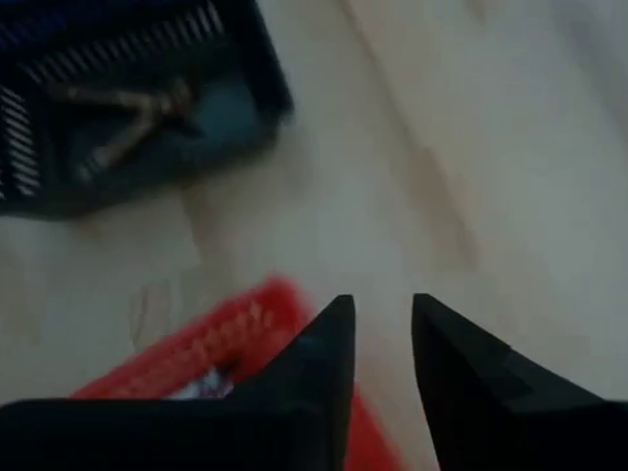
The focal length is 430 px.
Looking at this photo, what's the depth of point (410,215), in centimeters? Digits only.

23.2

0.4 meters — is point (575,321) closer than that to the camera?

yes

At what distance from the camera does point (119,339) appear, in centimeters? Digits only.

22.4

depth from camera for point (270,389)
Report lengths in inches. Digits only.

2.4

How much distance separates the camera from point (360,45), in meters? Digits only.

0.261

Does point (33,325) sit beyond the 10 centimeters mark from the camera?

yes

